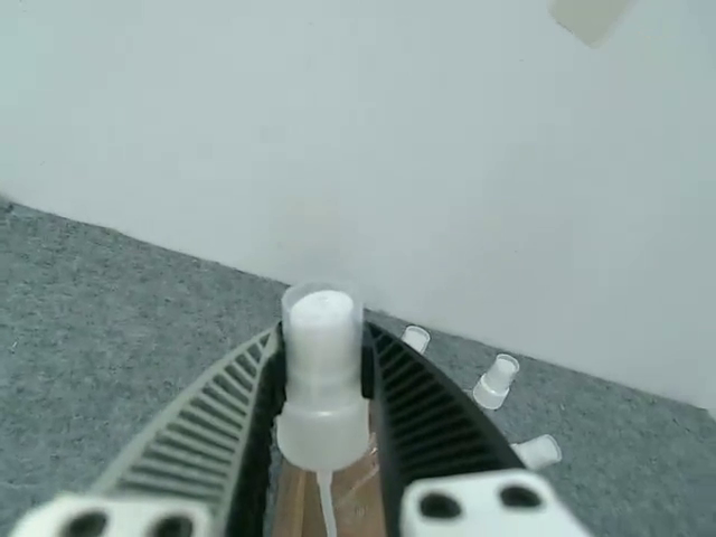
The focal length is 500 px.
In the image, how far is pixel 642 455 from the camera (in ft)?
1.82

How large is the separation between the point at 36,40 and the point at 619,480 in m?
0.68

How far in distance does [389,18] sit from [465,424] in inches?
15.89

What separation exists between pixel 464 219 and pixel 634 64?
0.20 m

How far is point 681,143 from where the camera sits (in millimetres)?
469

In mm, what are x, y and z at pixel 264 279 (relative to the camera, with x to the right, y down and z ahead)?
(-109, 7, 590)

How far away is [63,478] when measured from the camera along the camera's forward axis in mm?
343

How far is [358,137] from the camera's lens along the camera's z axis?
1.582 feet

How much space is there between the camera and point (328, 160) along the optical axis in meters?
0.50

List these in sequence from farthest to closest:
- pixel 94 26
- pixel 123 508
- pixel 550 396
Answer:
pixel 550 396 > pixel 94 26 > pixel 123 508

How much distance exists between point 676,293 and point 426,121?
0.36 metres

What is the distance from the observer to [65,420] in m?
0.37

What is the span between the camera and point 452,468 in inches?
3.21

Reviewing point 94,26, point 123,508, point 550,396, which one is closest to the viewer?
point 123,508

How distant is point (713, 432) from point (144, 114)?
2.475 ft

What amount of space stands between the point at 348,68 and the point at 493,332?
0.38m

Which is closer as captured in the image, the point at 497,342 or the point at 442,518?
the point at 442,518

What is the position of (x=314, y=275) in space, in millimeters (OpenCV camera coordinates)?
(-51, 3, 607)

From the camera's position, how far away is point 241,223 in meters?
0.56

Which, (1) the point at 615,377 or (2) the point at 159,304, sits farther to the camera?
(1) the point at 615,377

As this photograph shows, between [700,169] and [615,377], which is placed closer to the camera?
[700,169]

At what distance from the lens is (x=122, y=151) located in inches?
20.20

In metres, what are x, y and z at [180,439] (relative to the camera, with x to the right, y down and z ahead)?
(-0.030, 0.029, 0.087)
